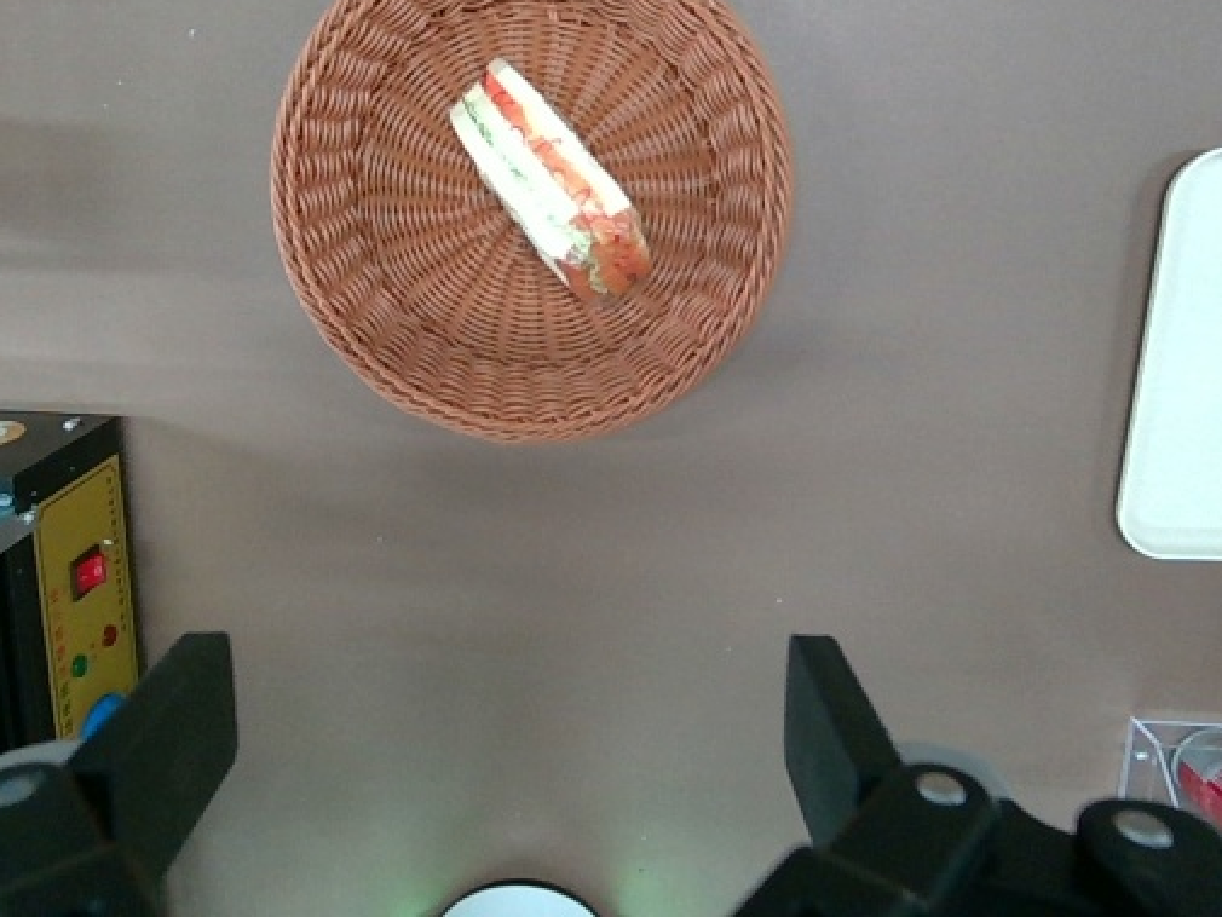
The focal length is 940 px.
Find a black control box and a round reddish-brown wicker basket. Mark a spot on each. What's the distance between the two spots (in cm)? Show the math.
Black control box: pixel (52, 557), depth ~ 54.7 cm
Round reddish-brown wicker basket: pixel (366, 291), depth ~ 57.5 cm
Gap in the image plane ~ 23.8 cm
Depth gap = 57.5 - 54.7 = 2.8 cm
Total distance = sqrt(gap in the image plane**2 + depth gap**2) = sqrt(23.8**2 + 2.8**2) = 24.0 cm
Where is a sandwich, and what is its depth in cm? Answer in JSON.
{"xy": [550, 180], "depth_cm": 48.1}
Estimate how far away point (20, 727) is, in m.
0.537
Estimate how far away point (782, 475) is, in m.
0.618
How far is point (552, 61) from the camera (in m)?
0.552
